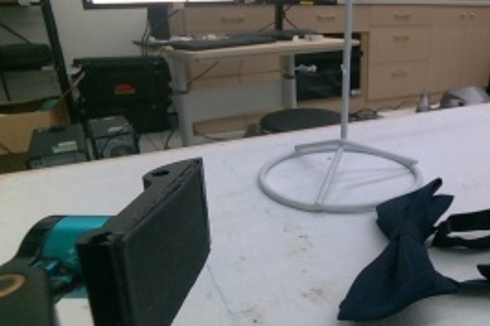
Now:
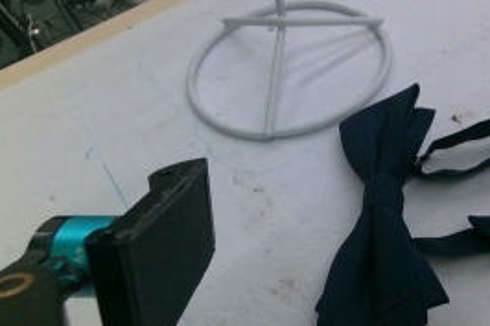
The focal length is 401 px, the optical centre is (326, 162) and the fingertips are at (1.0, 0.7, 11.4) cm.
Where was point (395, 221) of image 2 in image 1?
[416, 244]
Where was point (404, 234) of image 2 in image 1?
[423, 252]
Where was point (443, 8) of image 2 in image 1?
[464, 164]
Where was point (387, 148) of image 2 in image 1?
[414, 211]
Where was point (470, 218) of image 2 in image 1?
[479, 267]
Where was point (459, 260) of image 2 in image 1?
[469, 298]
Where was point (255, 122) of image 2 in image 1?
[308, 200]
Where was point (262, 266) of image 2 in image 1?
[297, 279]
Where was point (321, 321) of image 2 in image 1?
[344, 306]
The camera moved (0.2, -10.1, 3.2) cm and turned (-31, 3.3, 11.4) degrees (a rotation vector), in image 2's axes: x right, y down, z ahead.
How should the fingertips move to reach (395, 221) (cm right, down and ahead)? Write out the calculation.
Match in image 1: (416, 244)
Lens distortion: small
Corrected for the turn = (416, 244) rotated by (31, -3.3, -11.4) degrees = (388, 4)
Disparity in y = 4 - 221 = -217 px
Pixels from centre = 4 - 162 = -158 px
Depth = (focal length · move down - pixels from centre · move ahead) / disparity = (401 · (-10.1) - (-158) · 3.2) / (-217) = (-4050.1 - (-505.6)) / (-217) = -3544.5 / (-217) = 16.3 cm
Right of the camera = (x - centre x) · depth / focal length = (395 - 326) · 16.3 / 401 = 2.8 cm
Down from the camera = (y - centre y) · depth / focal length = (221 - 162) · 16.3 / 401 = 2.4 cm
From the fingertips = (right, down, depth) - fingertips = (2.8, 2.4, 16.3) - (1.0, 0.7, 11.4) = (1.8, 1.7, 4.9) cm
If I closed now, would that point be between the fingertips? no
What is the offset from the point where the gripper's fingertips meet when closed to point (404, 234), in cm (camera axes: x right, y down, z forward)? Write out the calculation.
Match in image 1: (423, 252)
Lens distortion: small
Corrected for the turn = (423, 252) rotated by (31, -3.3, -11.4) degrees = (396, 11)
Disparity in y = 11 - 234 = -223 px
Pixels from centre = 11 - 162 = -151 px
Depth = (focal length · move down - pixels from centre · move ahead) / disparity = (401 · (-10.1) - (-151) · 3.2) / (-223) = (-4050.1 - (-483.2)) / (-223) = -3566.9 / (-223) = 16.0 cm
Right of the camera = (x - centre x) · depth / focal length = (404 - 326) · 16.0 / 401 = 3.1 cm
Down from the camera = (y - centre y) · depth / focal length = (234 - 162) · 16.0 / 401 = 2.9 cm
From the fingertips = (right, down, depth) - fingertips = (3.1, 2.9, 16.0) - (1.0, 0.7, 11.4) = (2.1, 2.2, 4.6) cm
If I closed now, would that point be between the fingertips? no
